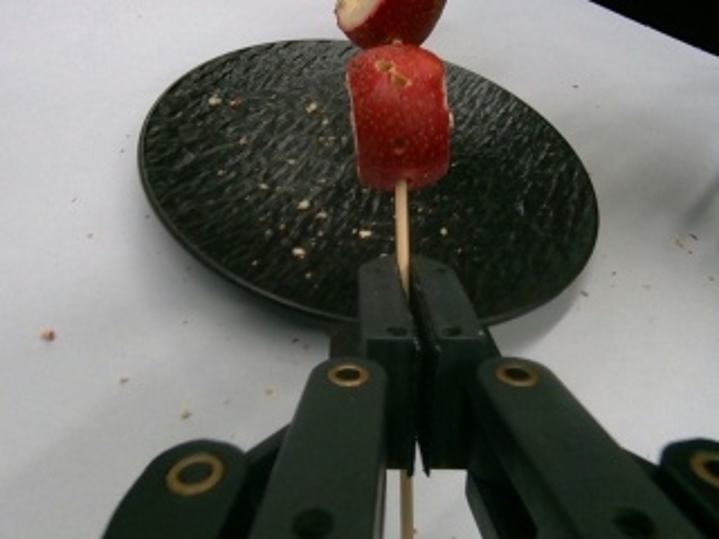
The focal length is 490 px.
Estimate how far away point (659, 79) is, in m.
0.38
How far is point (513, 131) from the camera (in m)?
0.26
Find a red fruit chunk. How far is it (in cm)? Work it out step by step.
Location: (401, 117)
Edge pixels: (392, 45), (409, 187)
Span in the image = √((409 − 392)² + (187 − 45)²) = 143 px
True span ≈ 2.7 cm
Distance = focal length × true span / span in the image = 490 × 2.7 / 143 = 9.3 cm
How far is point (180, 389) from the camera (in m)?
0.16
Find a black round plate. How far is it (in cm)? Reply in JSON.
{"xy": [261, 203], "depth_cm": 20.6}
